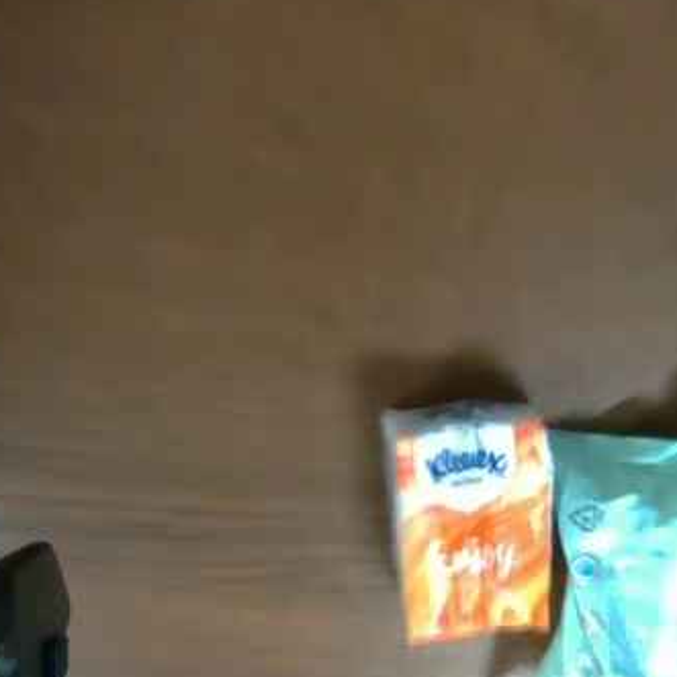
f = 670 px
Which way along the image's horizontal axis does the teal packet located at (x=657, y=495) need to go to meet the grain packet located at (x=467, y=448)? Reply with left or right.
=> left
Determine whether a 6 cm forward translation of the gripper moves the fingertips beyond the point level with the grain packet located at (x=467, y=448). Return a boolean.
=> false
